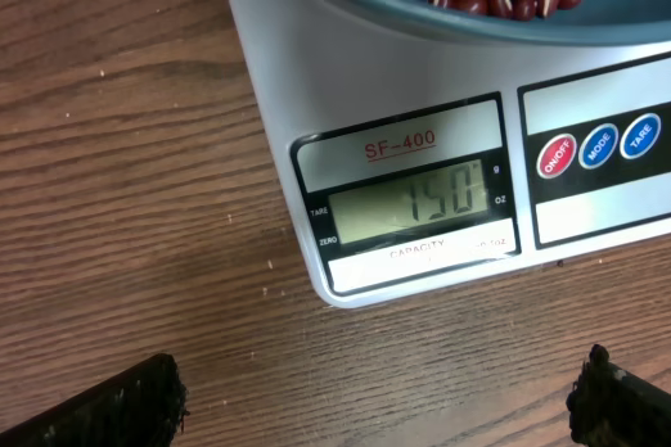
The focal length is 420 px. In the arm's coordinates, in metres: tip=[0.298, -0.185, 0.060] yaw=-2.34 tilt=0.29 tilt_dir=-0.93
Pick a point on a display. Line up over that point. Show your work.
Display: pixel (435, 197)
Spot straight below the gripper: (376, 302)
Error right in the picture ≈ 0.020 m
Error up in the picture ≈ 0.039 m
Picture right, in the arm's axes = (cos(yaw), sin(yaw)) = (cos(-2.34), sin(-2.34)) = (-0.696, -0.718)
Picture up, in the arm's axes = (-sin(yaw), cos(yaw)) = (0.718, -0.696)
Move = error right × picture right + error up × picture up = 0.020 × (-0.696, -0.718) + 0.039 × (0.718, -0.696) = (0.014, -0.042) m
Goal = tip + move = (0.298, -0.185) + (0.014, -0.042) = (0.312, -0.227) m
Length of the move = √(0.014² + (-0.042)²) = 0.044 m
Lined up to begin with (within 0.02 m)? 0.044 ≥ 0.02, so no
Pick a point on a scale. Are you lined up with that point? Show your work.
Scale: pixel (483, 159)
Spot straight below the gripper: (376, 302)
Error right in the picture ≈ 0.034 m
Error up in the picture ≈ 0.051 m
Picture right, in the arm's axes = (cos(yaw), sin(yaw)) = (cos(-2.34), sin(-2.34)) = (-0.696, -0.718)
Picture up, in the arm's axes = (-sin(yaw), cos(yaw)) = (0.718, -0.696)
Move = error right × picture right + error up × picture up = 0.034 × (-0.696, -0.718) + 0.051 × (0.718, -0.696) = (0.013, -0.060) m
Goal = tip + move = (0.298, -0.185) + (0.013, -0.060) = (0.311, -0.245) m
Length of the move = √(0.013² + (-0.060)²) = 0.061 m
Lined up (within 0.02 m)? 0.061 ≥ 0.02, so no
